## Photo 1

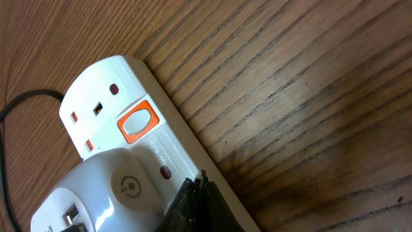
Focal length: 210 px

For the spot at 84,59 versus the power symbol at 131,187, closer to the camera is the power symbol at 131,187.
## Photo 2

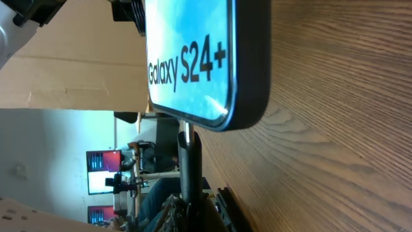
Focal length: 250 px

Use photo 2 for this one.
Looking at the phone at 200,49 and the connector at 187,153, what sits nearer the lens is the phone.
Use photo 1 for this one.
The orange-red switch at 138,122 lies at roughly 11.2 cm from the camera.
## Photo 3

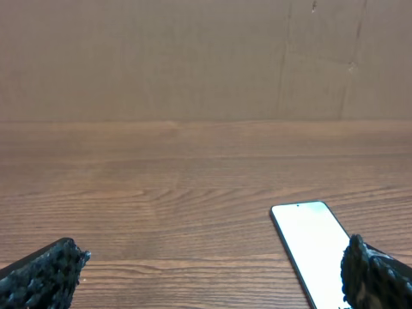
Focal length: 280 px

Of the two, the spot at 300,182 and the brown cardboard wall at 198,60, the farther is the brown cardboard wall at 198,60.
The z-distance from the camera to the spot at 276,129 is 58.2 cm.
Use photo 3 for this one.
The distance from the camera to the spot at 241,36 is 54.9 cm.
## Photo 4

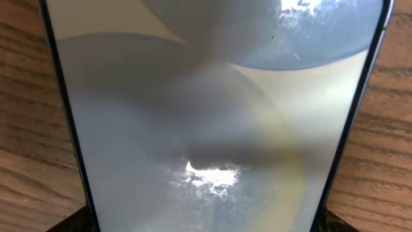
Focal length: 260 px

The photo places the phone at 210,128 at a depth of 7.0 cm.
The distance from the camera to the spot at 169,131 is 7.1 cm.
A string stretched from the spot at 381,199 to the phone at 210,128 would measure 7.3 cm.
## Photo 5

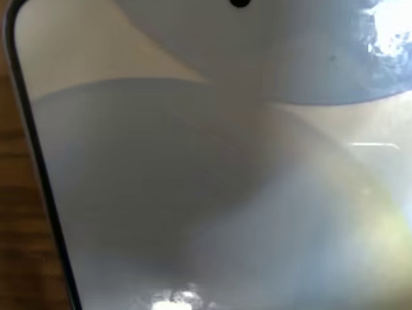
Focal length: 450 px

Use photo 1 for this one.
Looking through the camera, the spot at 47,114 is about 19.4 cm away.
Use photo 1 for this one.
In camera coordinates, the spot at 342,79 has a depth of 9.0 cm.
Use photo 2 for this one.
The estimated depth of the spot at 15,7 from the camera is 18.2 cm.
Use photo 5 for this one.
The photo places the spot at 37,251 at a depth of 9.5 cm.
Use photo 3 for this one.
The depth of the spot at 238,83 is 59.2 cm.
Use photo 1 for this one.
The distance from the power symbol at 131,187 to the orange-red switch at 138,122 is 3.7 cm.
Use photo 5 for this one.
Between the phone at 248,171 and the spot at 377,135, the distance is 2.3 cm.
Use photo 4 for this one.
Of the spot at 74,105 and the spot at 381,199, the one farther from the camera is the spot at 381,199.
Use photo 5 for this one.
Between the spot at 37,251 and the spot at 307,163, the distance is 5.8 cm.
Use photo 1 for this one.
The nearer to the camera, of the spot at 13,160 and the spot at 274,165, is the spot at 274,165.
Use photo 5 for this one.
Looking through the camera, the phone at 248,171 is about 7.7 cm away.
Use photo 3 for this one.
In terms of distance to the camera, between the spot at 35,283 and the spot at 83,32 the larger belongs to the spot at 83,32.
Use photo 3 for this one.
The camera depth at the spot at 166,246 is 31.6 cm.
